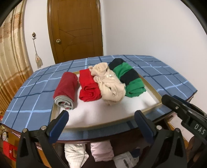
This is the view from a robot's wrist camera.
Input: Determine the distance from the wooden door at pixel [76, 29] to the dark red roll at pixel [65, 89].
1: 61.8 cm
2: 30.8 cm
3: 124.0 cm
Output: 3: 124.0 cm
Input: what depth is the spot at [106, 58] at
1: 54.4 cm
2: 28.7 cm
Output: 1: 54.4 cm
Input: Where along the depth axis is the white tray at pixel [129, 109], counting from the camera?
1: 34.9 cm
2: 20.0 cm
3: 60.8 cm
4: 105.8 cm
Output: 2: 20.0 cm
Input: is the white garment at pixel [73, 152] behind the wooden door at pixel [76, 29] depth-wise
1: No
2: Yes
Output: 1: No
